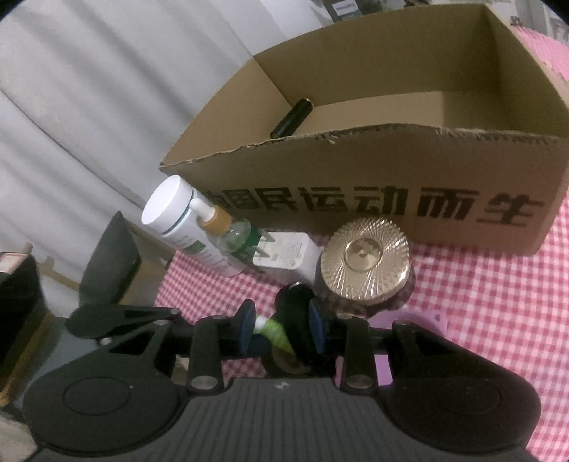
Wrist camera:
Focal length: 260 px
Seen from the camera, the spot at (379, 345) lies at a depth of eighty-three millimetres.
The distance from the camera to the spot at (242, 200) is two hundred nineteen millimetres.
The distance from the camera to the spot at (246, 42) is one thousand one hundred twenty-nine millimetres.
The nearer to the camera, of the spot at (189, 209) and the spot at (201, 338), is the spot at (201, 338).
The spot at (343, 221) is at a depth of one hundred eighty-eight millimetres.
